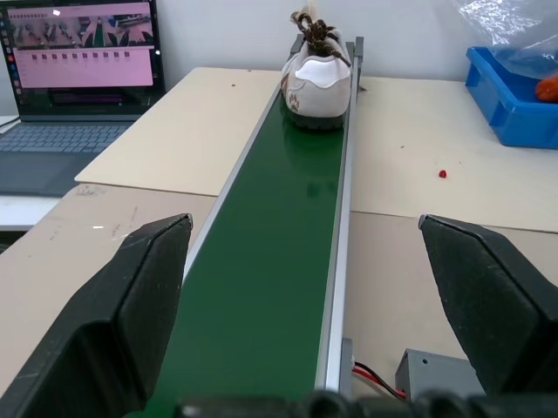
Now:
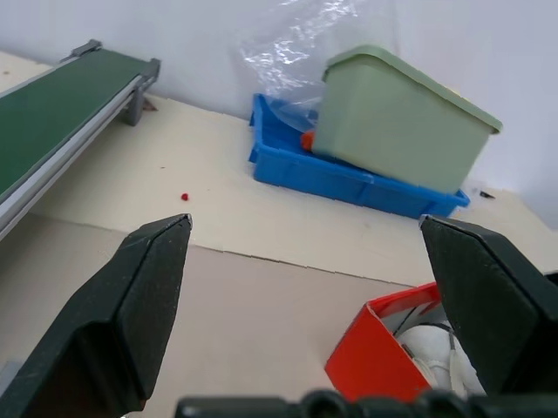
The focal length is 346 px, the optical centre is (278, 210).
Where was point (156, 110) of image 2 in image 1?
[365, 90]
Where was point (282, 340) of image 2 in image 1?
out of view
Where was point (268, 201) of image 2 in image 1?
[530, 167]
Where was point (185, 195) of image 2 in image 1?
[443, 172]
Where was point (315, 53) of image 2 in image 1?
out of view
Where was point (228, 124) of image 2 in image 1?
[442, 89]
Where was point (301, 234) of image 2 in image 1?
out of view
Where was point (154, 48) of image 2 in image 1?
[354, 27]
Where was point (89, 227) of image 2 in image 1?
[372, 214]
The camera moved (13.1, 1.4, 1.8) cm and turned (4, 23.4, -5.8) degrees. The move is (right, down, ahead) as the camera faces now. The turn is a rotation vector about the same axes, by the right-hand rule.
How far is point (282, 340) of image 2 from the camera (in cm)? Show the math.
Match in image 1: out of view, so can't triangulate
Depth by eye: about 29.2 cm
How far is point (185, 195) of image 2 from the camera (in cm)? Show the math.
Match in image 1: (443, 172)
Lens distortion: small
With the camera's turn undone = (443, 172) rotated by (-4, -23.4, 5.8) degrees = (292, 207)
Parallax in x = 292 - 185 = 107 px
Pixels from centre = 292 - 278 = 14 px
Depth = (focal length * move right - pixels from centre * move ahead) / parallax = (346 * 13.1 - 14 * 1.8) / 107 = (4532.6 - 25.2) / 107 = 4507.4 / 107 = 42.1 cm
